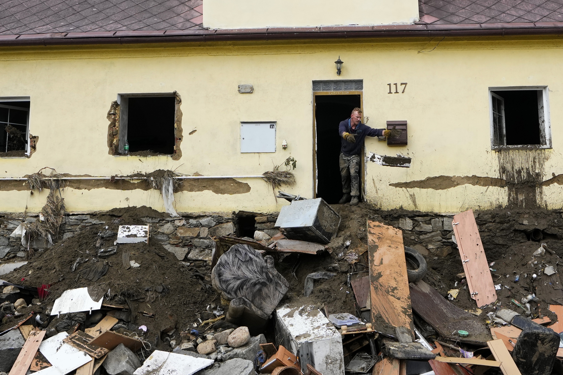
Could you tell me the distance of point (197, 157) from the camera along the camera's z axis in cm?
883

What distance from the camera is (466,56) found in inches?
326

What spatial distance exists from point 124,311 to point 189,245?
172cm

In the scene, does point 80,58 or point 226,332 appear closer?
point 226,332

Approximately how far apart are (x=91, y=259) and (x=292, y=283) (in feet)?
9.39

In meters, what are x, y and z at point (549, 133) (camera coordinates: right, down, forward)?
(4.01, -0.80, 8.08)

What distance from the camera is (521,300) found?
691cm

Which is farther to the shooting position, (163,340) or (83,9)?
(83,9)

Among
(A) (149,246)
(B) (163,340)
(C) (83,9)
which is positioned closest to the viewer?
(B) (163,340)

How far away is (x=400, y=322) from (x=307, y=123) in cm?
354

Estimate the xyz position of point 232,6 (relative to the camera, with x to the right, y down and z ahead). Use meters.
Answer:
(-0.74, -2.83, 8.86)

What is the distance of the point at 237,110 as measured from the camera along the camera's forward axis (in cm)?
875

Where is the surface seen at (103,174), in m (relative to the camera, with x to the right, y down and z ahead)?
(-2.65, -0.21, 9.04)

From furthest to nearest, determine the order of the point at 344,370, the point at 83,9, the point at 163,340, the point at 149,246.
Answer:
1. the point at 83,9
2. the point at 149,246
3. the point at 163,340
4. the point at 344,370

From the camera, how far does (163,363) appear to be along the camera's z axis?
595 centimetres

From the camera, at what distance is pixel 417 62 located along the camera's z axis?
838 centimetres

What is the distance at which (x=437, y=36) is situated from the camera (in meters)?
8.22

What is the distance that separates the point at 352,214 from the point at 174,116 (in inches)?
159

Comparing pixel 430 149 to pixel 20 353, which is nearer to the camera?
pixel 20 353

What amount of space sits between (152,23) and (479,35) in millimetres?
5029

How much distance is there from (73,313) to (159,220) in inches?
84.3

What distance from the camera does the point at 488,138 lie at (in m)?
8.17

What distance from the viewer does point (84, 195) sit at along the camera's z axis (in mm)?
9080
